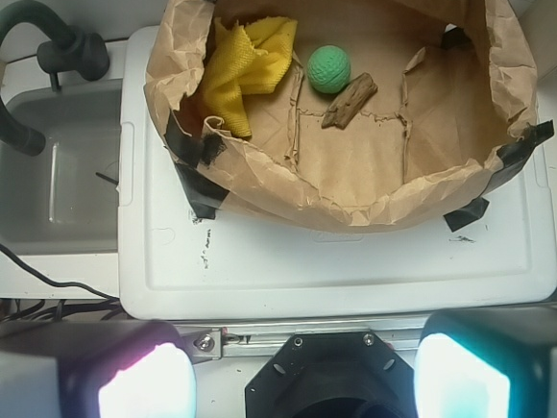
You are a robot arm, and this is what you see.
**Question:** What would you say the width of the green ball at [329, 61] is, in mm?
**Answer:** 38mm

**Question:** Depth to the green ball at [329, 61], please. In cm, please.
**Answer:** 28cm

